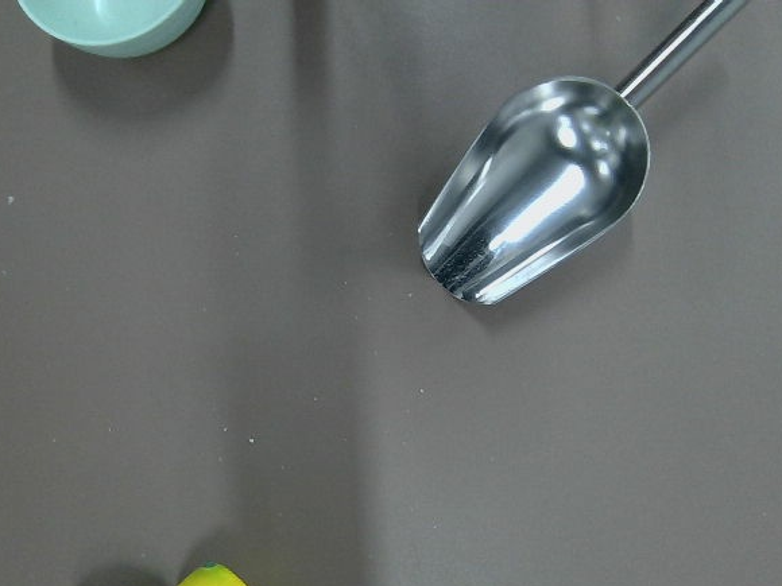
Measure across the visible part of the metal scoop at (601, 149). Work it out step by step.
True size ~ 8.8 cm
Edges: (527, 90), (643, 182)
Size in pixels = sqrt((643 - 527)**2 + (182 - 90)**2) = 148 px
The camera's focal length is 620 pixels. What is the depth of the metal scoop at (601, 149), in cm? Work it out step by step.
Distance from the camera = focal length * true size / size in pixels = 620 * 8.8 / 148 = 36.9 cm
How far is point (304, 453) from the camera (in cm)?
41.1
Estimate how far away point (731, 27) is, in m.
0.40
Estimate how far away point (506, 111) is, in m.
0.38
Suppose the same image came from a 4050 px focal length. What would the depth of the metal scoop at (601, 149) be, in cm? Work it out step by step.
Distance from the camera = focal length * true size / size in pixels = 4050 * 8.8 / 148 = 240.8 cm
